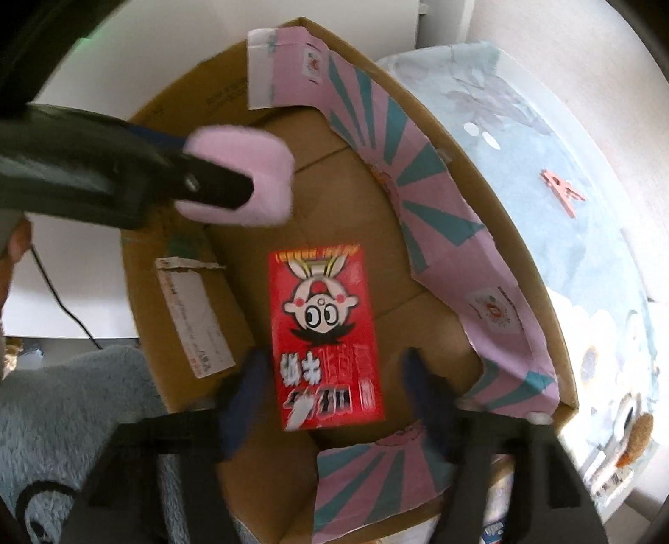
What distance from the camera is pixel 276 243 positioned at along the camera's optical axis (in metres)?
0.211

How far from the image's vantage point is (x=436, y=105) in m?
0.242

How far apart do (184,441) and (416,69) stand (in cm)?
36.7

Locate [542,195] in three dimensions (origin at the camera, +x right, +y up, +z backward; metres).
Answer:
(0.235, 0.089, -0.217)

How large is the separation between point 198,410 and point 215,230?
7.12 inches

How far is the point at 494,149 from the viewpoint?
232mm

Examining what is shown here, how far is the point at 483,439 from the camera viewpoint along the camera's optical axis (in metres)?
0.058

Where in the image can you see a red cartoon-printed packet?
(327, 336)

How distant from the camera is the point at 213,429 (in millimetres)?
61

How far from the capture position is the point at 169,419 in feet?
0.202

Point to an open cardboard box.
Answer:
(179,318)

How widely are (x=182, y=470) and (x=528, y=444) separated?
0.340 feet

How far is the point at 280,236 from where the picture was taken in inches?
8.36

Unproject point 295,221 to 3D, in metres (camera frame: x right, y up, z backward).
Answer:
(-0.032, 0.042, -0.214)

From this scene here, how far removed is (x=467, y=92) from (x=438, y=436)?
0.365 meters

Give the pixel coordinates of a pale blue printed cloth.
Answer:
[565,208]

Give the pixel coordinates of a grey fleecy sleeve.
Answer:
[65,413]

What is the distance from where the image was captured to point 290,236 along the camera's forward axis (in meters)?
0.212
